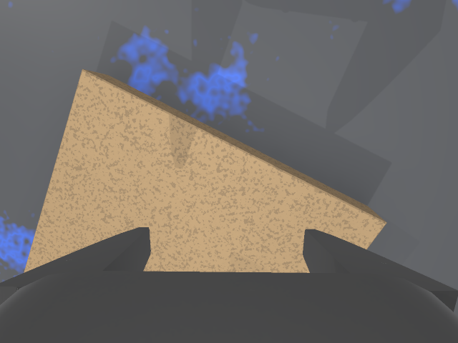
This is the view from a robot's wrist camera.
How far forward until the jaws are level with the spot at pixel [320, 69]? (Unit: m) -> roughly 0.044 m
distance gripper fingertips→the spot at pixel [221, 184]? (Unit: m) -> roughly 0.033 m
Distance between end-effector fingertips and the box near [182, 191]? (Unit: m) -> roughly 0.041 m
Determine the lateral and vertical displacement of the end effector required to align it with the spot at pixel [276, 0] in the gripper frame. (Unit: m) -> 0.027 m to the right, 0.119 m up
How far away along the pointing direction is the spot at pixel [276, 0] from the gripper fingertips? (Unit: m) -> roughly 0.047 m
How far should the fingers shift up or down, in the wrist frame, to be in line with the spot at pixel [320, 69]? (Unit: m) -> 0.083 m up
